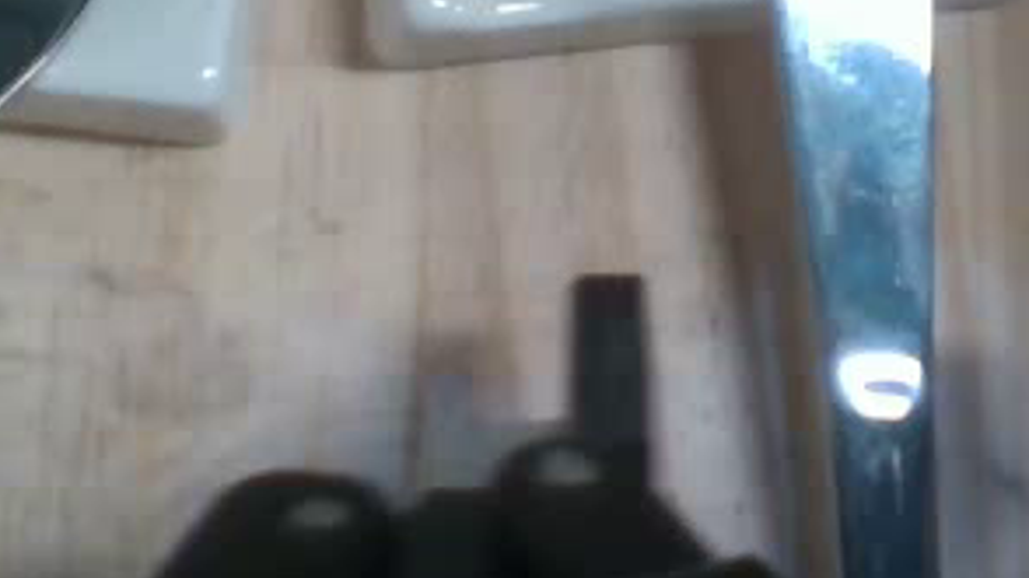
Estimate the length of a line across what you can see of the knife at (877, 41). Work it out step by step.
True span ≈ 1.7 cm
Edge pixels: (779, 46), (933, 39)
Span in the image = √((933 - 779)² + (46 - 39)²) = 154 px
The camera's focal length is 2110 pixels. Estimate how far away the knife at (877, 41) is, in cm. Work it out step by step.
Distance from the camera = focal length · true span / span in the image = 2110 · 1.7 / 154 = 23.3 cm
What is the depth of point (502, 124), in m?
0.233
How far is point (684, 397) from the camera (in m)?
0.230
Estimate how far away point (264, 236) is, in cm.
22.6
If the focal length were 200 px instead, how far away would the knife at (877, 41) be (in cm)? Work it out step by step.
Distance from the camera = focal length · true span / span in the image = 200 · 1.7 / 154 = 2.2 cm
